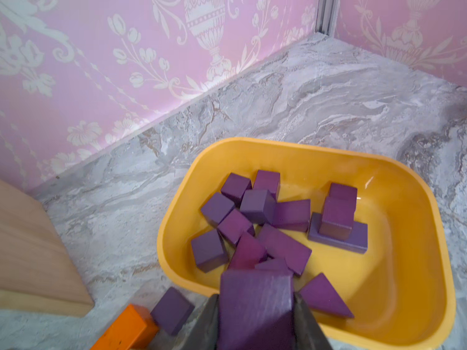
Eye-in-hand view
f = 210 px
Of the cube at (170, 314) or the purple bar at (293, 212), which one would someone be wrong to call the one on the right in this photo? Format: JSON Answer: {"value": "the cube"}
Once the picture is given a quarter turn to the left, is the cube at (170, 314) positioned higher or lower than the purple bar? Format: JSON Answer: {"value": "lower"}
